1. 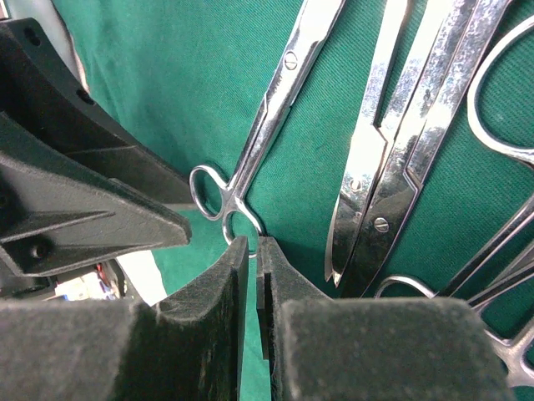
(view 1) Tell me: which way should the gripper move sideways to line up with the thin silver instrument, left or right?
Right
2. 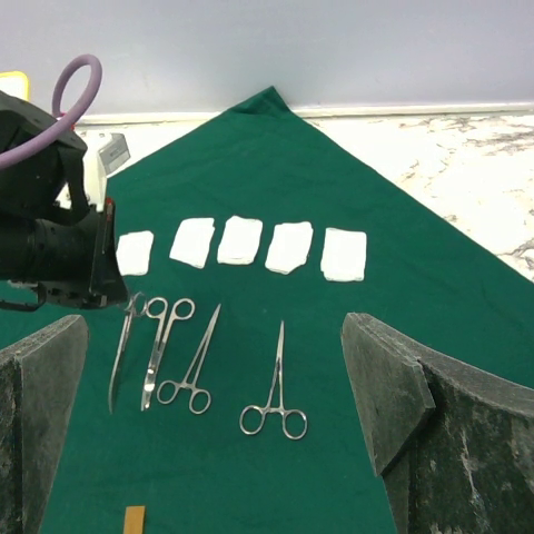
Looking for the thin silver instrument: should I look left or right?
Left
